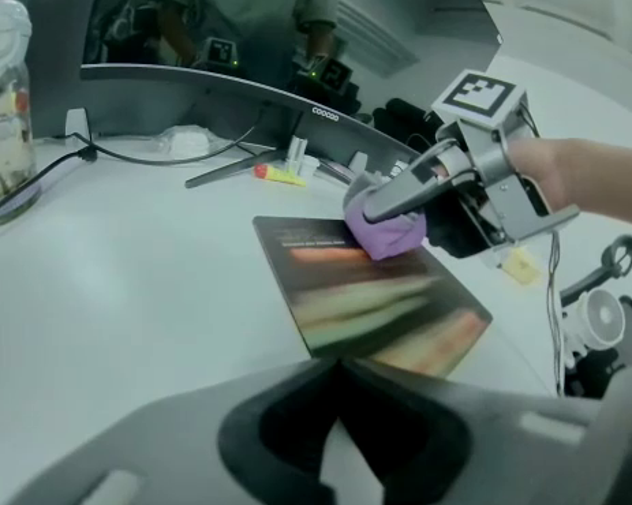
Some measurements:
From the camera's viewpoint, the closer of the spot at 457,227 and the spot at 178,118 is the spot at 457,227.
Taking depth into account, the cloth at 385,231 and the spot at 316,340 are 0.125 m apart.
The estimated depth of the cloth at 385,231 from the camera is 0.194 m.
